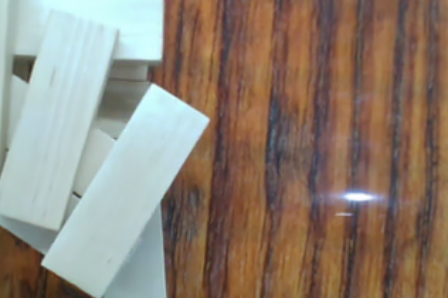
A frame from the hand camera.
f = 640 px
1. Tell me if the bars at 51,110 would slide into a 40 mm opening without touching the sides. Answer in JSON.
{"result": true}
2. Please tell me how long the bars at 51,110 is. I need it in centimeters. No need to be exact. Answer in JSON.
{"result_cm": 8}
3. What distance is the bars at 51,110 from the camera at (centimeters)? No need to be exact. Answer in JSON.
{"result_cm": 23}
